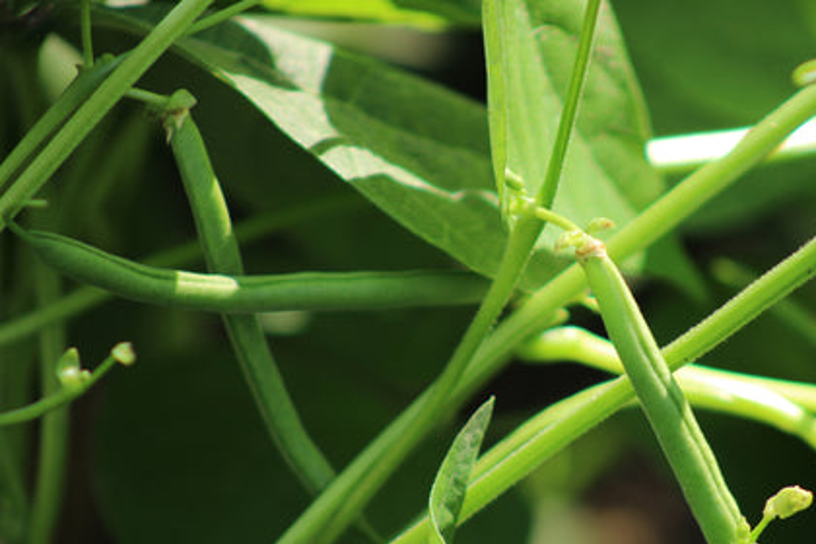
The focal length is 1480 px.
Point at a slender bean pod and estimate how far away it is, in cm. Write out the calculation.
Pixel: (251, 286)
Edge pixels: (14, 232), (480, 298)
Apparent size = √((480 - 14)² + (298 - 232)²) = 471 px
Actual size ≈ 9.4 cm
Depth = focal length × actual size / apparent size = 1480 × 9.4 / 471 = 29.5 cm
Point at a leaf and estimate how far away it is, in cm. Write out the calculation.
Pixel: (364, 129)
Edge pixels: (100, 12), (504, 230)
Apparent size = √((504 - 100)² + (230 - 12)²) = 459 px
Actual size ≈ 10.7 cm
Depth = focal length × actual size / apparent size = 1480 × 10.7 / 459 = 34.5 cm
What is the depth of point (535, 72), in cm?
33.0
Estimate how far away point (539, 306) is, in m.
0.320
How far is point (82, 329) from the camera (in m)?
0.477
